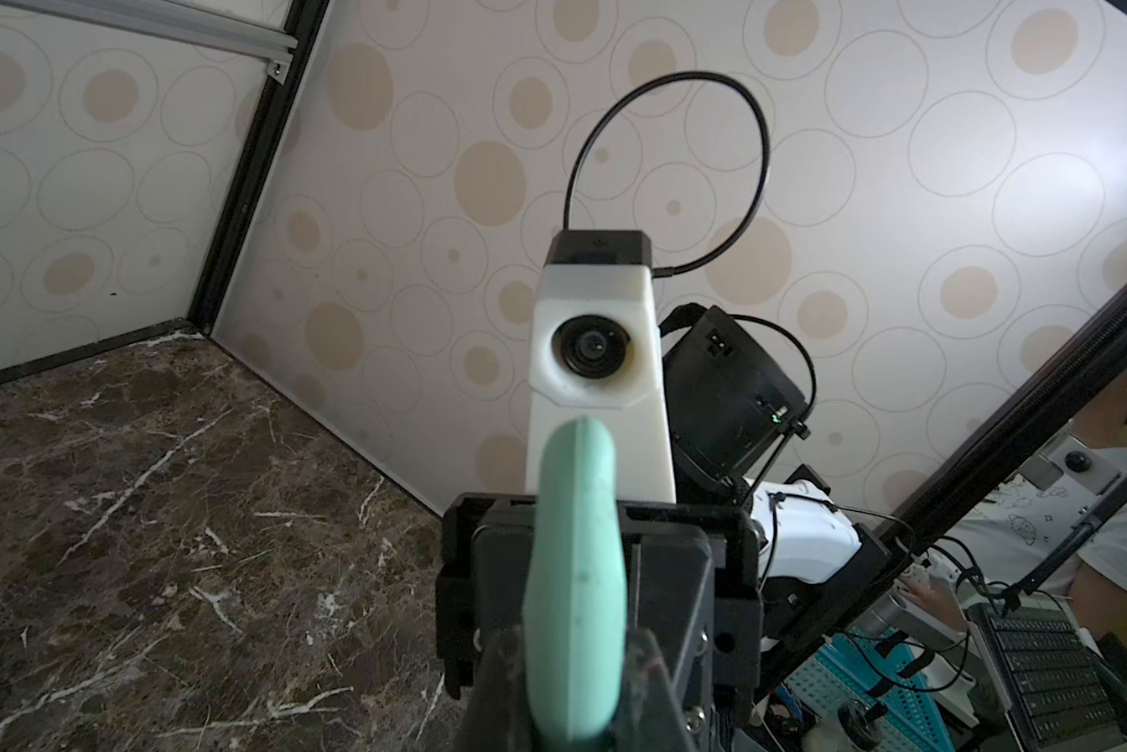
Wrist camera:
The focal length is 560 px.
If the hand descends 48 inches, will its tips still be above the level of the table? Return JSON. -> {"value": false}
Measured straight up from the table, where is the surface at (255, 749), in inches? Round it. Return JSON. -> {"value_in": 0}
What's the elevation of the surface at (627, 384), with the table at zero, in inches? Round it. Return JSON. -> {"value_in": 22}
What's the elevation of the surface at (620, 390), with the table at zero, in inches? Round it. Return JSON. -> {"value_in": 22}
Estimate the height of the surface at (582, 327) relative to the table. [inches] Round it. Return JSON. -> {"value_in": 22}
